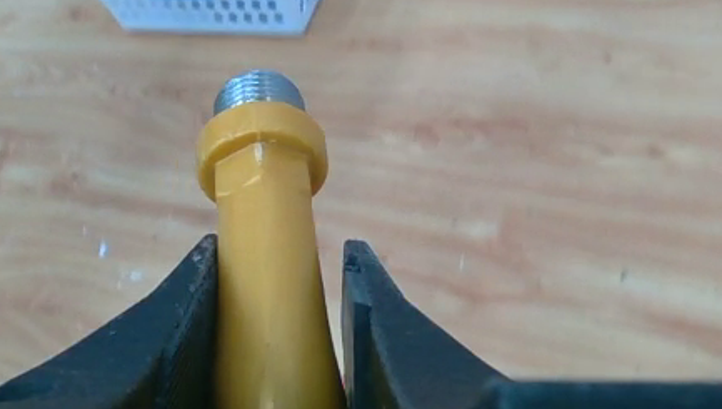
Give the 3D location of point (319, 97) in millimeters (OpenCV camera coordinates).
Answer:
(-33, -83, 550)

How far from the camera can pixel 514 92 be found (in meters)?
0.504

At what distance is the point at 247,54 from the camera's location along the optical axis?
59.8cm

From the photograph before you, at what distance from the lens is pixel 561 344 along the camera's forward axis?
15.92 inches

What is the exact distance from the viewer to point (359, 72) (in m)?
0.554

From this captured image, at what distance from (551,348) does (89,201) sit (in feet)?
1.185

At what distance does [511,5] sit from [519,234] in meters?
0.200

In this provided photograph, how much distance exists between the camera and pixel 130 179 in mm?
557

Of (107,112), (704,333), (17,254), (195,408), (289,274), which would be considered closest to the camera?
(195,408)

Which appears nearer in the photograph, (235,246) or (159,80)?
(235,246)

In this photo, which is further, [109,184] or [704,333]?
[109,184]

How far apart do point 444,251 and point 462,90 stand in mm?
129

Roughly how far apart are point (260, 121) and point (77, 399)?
0.259 ft

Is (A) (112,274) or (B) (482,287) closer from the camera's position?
(B) (482,287)

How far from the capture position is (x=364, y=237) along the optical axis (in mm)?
473

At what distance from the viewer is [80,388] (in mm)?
74

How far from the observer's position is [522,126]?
488 millimetres

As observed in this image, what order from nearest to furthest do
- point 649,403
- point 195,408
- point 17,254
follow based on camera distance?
1. point 649,403
2. point 195,408
3. point 17,254

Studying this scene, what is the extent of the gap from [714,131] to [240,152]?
395 mm

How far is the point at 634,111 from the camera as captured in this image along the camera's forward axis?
0.472m

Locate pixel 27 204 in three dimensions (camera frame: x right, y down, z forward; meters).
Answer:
(-0.273, 0.000, 0.571)

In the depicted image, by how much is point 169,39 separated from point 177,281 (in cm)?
56.5

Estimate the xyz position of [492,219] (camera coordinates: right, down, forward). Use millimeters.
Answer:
(82, 9, 456)
